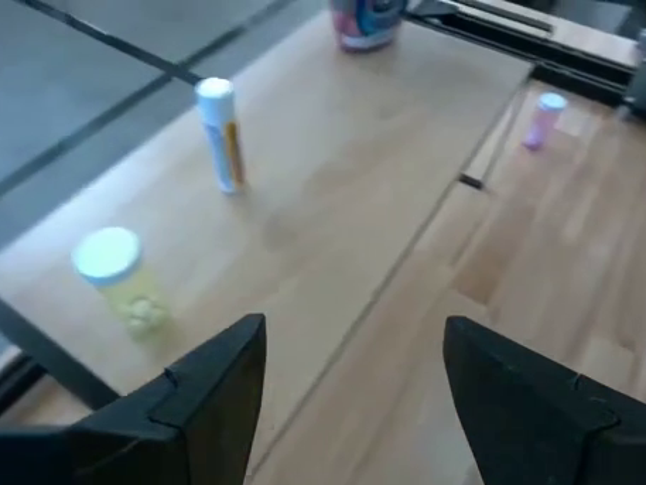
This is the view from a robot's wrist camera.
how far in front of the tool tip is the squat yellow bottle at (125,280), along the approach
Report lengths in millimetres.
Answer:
82 millimetres
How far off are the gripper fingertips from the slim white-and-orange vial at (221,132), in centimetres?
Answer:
18.4 centimetres
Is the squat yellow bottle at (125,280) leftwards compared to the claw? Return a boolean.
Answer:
true
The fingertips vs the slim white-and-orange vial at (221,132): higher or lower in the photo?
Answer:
lower
